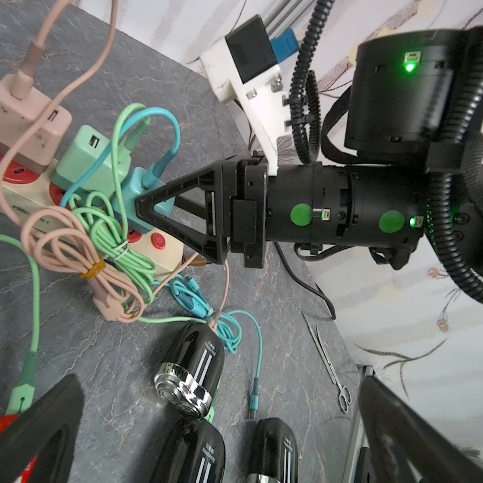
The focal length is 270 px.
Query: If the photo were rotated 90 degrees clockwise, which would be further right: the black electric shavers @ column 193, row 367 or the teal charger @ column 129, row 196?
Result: the teal charger
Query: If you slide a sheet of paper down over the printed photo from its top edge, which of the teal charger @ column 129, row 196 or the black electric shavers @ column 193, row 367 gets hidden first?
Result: the teal charger
